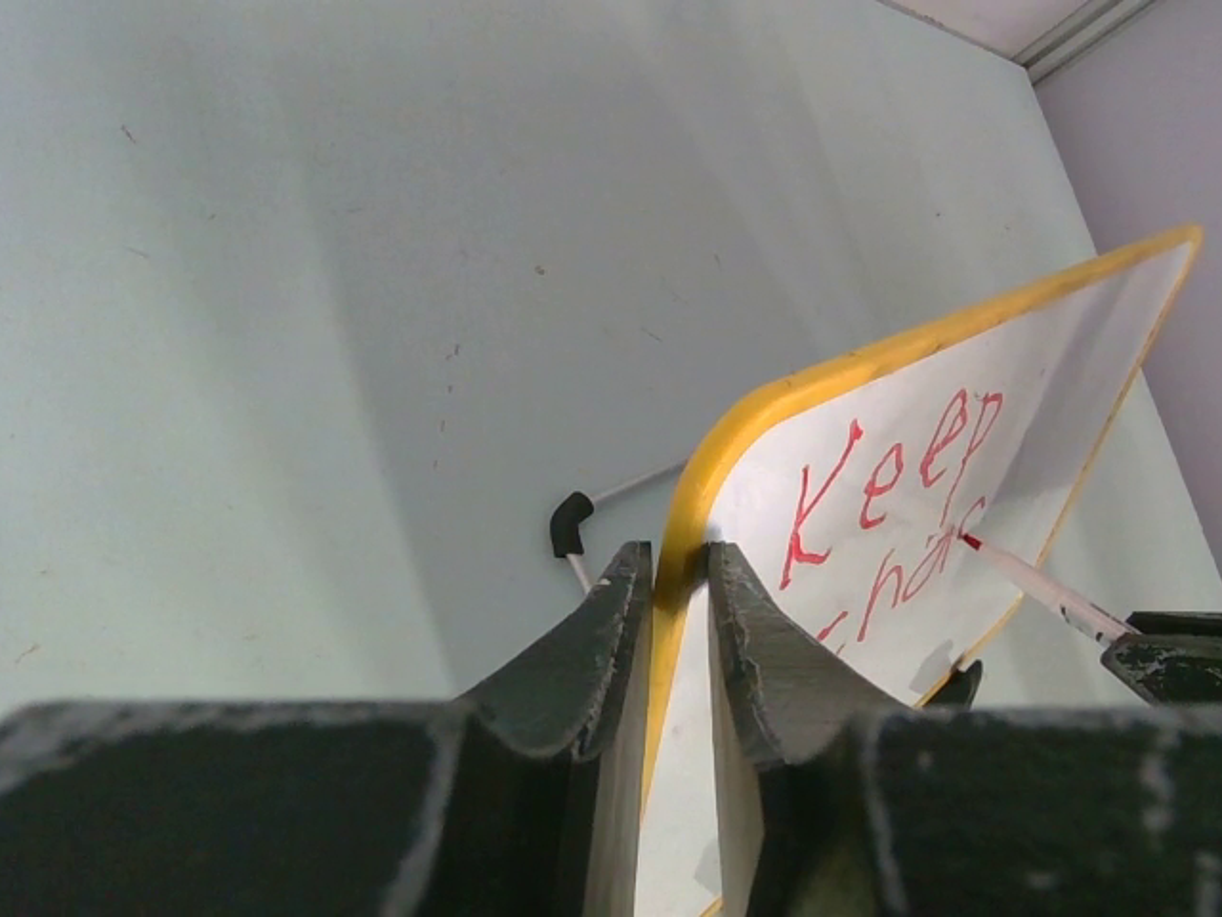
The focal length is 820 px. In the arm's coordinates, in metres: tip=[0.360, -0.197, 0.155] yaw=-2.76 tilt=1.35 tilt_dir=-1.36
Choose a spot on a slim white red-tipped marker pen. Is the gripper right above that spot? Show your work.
Slim white red-tipped marker pen: pixel (1093, 621)
Where the gripper would land: (402, 678)
Error right in the image ≈ 0.174 m
Error up in the image ≈ 0.015 m
Image right, in the arm's axes = (cos(yaw), sin(yaw)) = (cos(-2.76), sin(-2.76)) = (-0.928, -0.372)
Image up, in the arm's axes = (-sin(yaw), cos(yaw)) = (0.372, -0.928)
Move = error right × image right + error up × image up = 0.174 × (-0.928, -0.372) + 0.015 × (0.372, -0.928) = (-0.156, -0.079) m
New position = tip + move = (0.360, -0.197) + (-0.156, -0.079) = (0.204, -0.276) m
Distance to move = √((-0.156)² + (-0.079)²) = 0.175 m
Lined up (within 0.02 m)? 0.175 ≥ 0.02, so no
